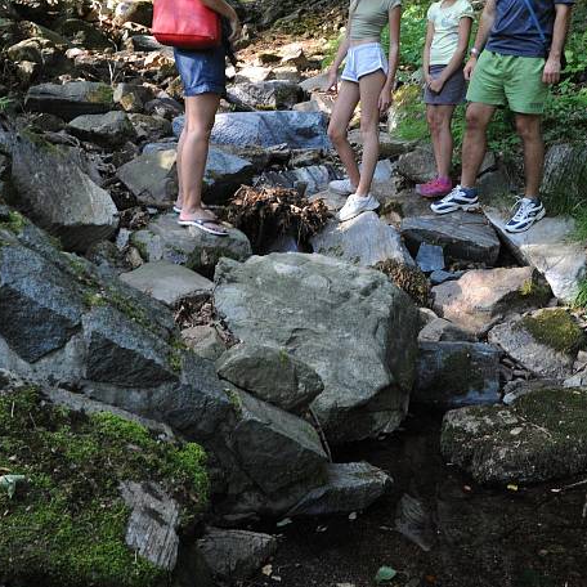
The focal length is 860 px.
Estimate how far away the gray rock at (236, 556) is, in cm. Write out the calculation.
Opposite edges: (197, 542), (276, 547)
Physical span ≈ 31.8 cm
Span in pixels = √((276 - 197)² + (547 - 542)²) = 79 px
Distance = focal length · physical span / span in pixels = 860 · 31.8 / 79 = 346.2 cm
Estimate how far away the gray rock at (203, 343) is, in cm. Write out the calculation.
Opposite edges: (184, 328), (217, 359)
Physical span ≈ 22.7 cm
Span in pixels = √((217 - 184)² + (359 - 328)²) = 45 px
Distance = focal length · physical span / span in pixels = 860 · 22.7 / 45 = 433.8 cm
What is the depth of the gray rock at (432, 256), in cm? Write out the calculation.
Opposite edges: (430, 243), (430, 273)
Physical span ≈ 22.2 cm
Span in pixels = 273 - 243 = 30 px
Distance = focal length · physical span / span in pixels = 860 · 22.2 / 30 = 636.4 cm
